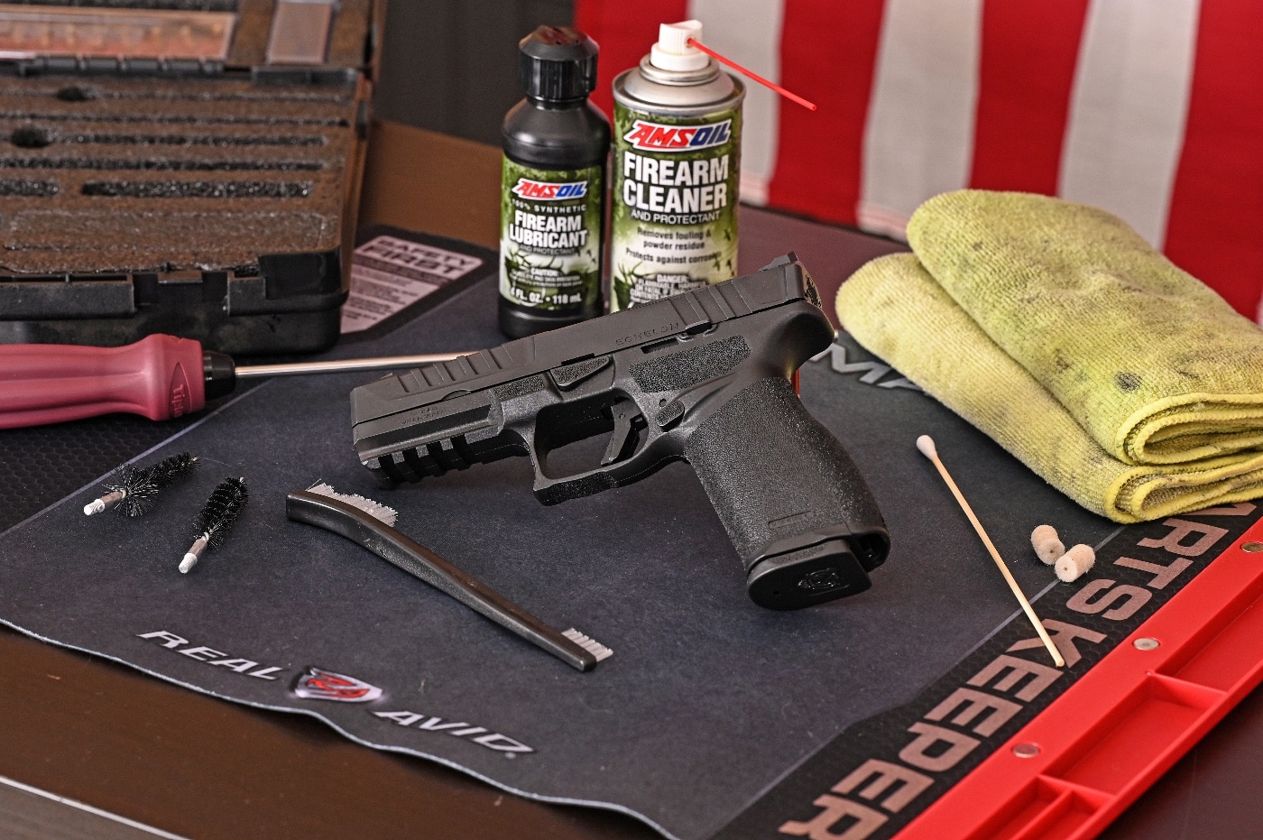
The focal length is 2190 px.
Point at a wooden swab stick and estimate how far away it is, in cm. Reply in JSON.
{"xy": [991, 546], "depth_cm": 96.6}
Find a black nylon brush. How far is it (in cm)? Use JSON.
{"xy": [435, 570], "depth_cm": 92.9}
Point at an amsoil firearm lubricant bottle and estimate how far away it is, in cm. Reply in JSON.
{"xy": [553, 189], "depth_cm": 106.8}
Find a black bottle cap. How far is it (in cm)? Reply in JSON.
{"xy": [557, 63], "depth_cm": 104.0}
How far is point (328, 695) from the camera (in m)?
0.871
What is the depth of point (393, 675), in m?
0.885
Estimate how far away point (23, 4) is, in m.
1.293
